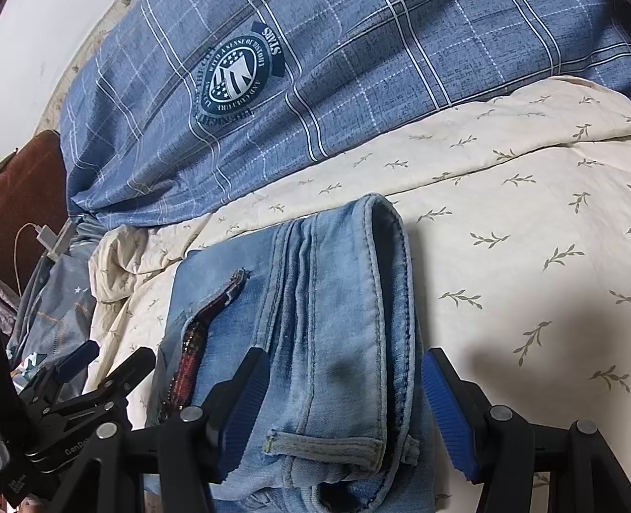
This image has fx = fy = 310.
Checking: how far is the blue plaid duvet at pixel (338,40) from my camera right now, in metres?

Approximately 0.290 m.

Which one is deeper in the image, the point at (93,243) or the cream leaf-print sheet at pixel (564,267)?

That's the point at (93,243).

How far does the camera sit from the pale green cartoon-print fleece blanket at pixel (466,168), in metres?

I don't see any pale green cartoon-print fleece blanket in this image.

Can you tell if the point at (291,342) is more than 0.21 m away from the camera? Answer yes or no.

No.

